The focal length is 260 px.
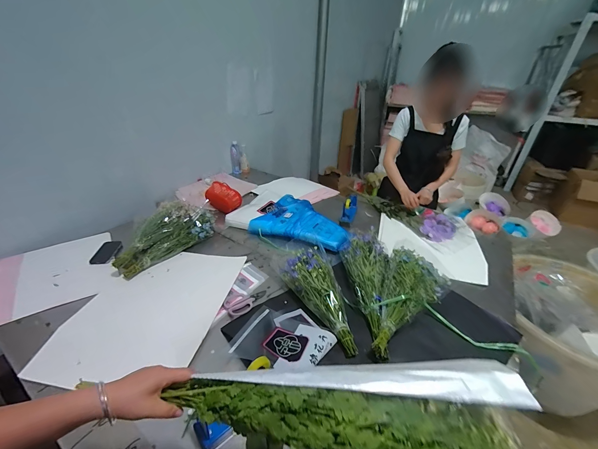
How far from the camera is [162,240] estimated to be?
109.8 cm

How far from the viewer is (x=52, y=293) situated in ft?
3.004

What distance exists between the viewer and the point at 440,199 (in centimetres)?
193.1

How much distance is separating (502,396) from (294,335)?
553mm

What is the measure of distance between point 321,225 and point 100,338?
0.944 m

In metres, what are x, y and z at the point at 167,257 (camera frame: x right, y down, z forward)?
(-0.548, 0.137, 1.102)

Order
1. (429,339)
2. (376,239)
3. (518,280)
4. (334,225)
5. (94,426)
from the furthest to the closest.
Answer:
1. (518,280)
2. (334,225)
3. (376,239)
4. (429,339)
5. (94,426)

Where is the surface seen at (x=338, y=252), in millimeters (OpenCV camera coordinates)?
(176, 125, 1191)

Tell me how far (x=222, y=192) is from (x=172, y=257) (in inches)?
18.41

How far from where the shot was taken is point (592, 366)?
3.506 feet

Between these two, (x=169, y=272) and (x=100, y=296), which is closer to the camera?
(x=100, y=296)

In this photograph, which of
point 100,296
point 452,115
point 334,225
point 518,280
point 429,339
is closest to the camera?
point 429,339

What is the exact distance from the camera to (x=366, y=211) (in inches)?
62.65

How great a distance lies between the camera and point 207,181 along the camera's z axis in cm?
171.4

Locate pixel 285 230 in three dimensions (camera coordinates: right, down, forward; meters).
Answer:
(-0.065, 0.029, 1.267)

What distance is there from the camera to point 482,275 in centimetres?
108.9

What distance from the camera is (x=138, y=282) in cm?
100.3

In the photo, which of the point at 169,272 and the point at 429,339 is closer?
the point at 429,339

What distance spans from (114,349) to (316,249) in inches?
30.07

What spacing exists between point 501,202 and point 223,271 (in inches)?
75.18

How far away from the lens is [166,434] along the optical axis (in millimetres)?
593

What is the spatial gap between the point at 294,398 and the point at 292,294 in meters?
0.613
